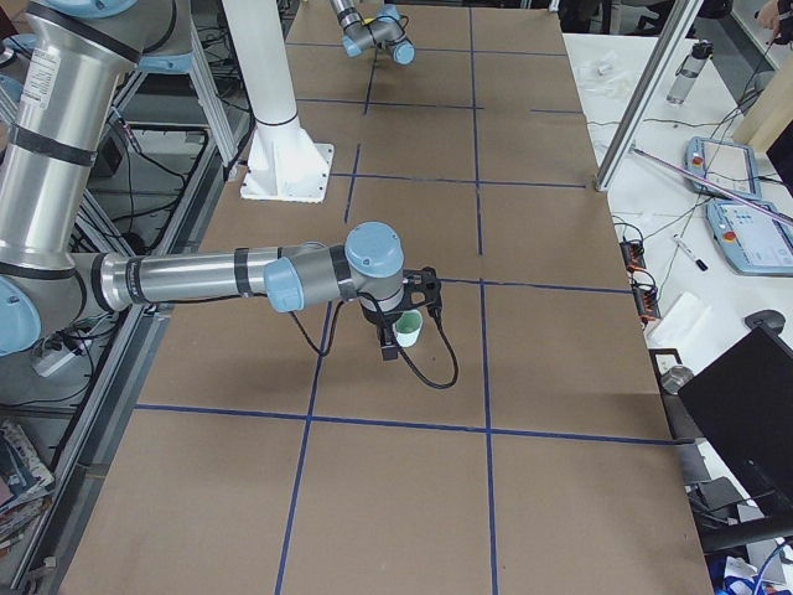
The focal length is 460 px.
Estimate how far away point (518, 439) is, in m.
0.996
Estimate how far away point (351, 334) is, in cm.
114.7
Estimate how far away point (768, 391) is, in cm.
77.2
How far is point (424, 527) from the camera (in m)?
0.898
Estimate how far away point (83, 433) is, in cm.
173.4
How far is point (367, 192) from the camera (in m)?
1.442
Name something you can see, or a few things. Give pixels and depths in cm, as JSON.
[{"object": "aluminium frame post", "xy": [682, 21], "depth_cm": 101.5}, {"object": "long reacher grabber stick", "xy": [749, 200], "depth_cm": 152.1}, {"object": "clear water bottle", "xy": [689, 70], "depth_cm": 181.7}, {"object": "black monitor", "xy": [742, 401], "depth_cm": 82.4}, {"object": "white pedestal column with base", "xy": [286, 164], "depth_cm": 138.3}]
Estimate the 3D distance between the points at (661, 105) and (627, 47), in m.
0.472
